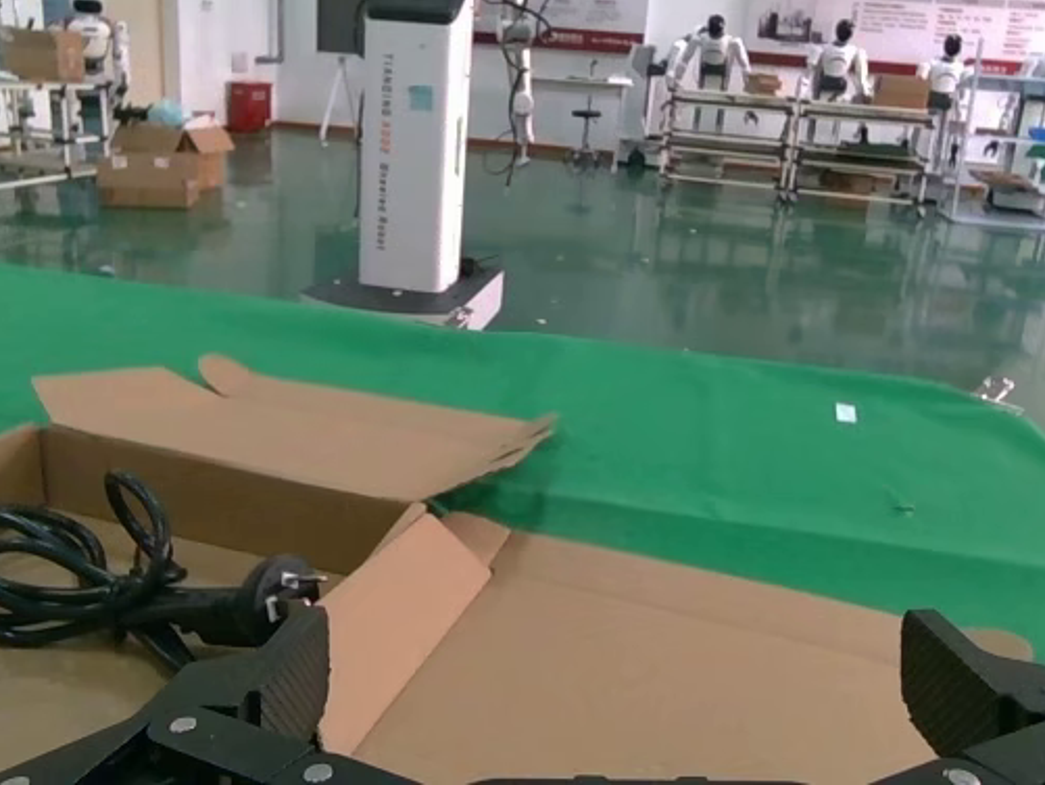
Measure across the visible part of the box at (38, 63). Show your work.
Real span ≈ 29.2 cm
Endpoints: (37, 82), (40, 30)
Span in the image = √((40 − 37)² + (82 − 30)²) = 52 px
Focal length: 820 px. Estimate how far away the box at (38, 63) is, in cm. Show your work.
Depth = focal length × real span ÷ span in the image = 820 × 29.2 ÷ 52 = 460.5 cm
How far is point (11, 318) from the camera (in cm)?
77.1
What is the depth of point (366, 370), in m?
0.724
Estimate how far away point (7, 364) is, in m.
0.673
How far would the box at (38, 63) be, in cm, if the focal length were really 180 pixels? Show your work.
Depth = focal length × real span ÷ span in the image = 180 × 29.2 ÷ 52 = 101.1 cm
